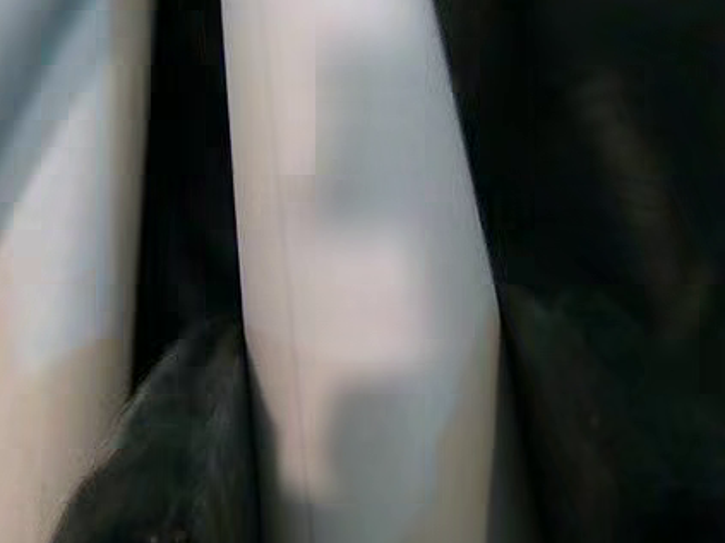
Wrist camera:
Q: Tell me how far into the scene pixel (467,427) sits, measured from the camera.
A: I'd estimate 3.2 in.
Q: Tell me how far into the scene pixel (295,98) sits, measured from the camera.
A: I'd estimate 3.7 in.
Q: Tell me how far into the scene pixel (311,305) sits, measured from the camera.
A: I'd estimate 3.3 in.
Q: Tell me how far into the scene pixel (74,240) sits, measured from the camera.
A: I'd estimate 4.0 in.
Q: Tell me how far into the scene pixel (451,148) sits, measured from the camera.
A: I'd estimate 3.8 in.
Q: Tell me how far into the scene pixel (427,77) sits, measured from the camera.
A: I'd estimate 3.9 in.
